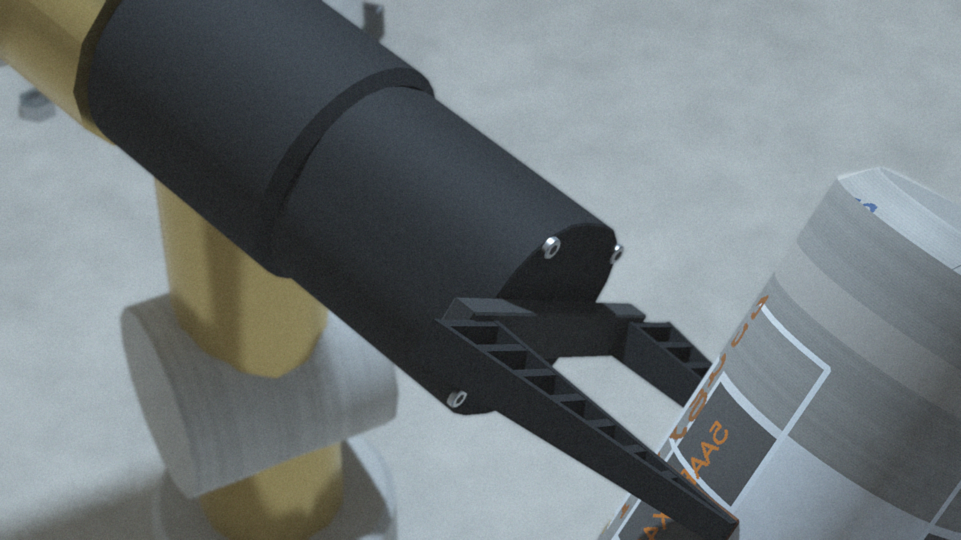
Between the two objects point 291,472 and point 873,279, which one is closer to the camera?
point 873,279

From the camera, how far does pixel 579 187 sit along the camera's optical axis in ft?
3.383

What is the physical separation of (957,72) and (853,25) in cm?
7.5

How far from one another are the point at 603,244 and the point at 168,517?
1.430ft

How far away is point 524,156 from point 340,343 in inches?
13.48

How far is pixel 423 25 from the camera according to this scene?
1.155 meters

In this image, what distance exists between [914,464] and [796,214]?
0.676 meters

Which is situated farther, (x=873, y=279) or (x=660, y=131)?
(x=660, y=131)

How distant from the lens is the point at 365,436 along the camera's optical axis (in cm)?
88.8

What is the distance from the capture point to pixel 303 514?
78.2cm

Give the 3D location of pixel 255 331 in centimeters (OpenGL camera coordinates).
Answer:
(-8.6, -2.3, -70.5)

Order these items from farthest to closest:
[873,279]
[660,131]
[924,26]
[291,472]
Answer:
[924,26] → [660,131] → [291,472] → [873,279]

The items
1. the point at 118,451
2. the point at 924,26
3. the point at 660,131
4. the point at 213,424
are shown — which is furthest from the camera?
the point at 924,26

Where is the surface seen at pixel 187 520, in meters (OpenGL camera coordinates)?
(-0.127, -0.109, -0.802)

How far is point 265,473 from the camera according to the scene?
29.88 inches

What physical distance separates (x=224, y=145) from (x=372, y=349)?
327mm

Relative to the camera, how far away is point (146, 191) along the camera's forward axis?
3.382 ft

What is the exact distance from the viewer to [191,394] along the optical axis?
71.2 cm

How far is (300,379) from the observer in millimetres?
728

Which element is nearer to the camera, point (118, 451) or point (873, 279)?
point (873, 279)

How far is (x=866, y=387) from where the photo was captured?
345 millimetres

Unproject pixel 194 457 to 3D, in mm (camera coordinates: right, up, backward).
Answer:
(-111, -73, -717)

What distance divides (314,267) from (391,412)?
0.352 meters
